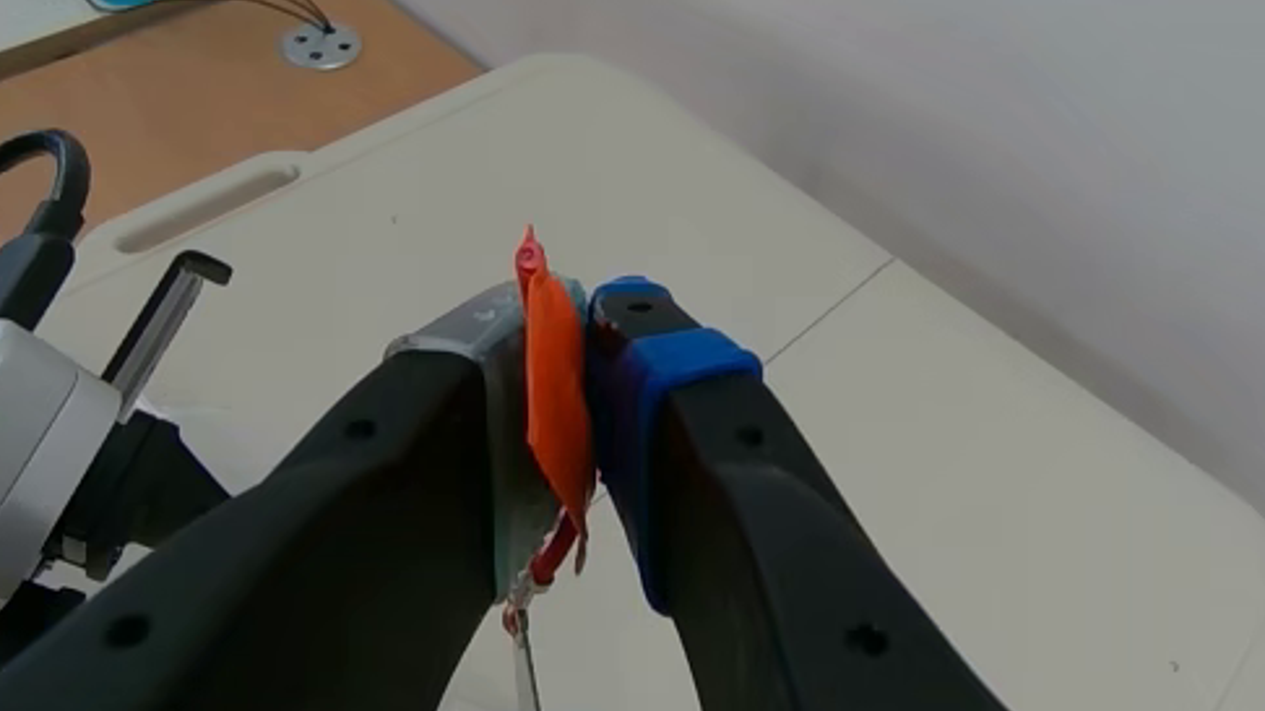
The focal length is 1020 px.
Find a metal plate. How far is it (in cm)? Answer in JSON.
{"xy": [308, 48], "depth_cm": 98.5}
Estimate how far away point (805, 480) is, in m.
0.086
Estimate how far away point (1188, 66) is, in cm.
56.8
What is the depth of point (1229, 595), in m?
0.482
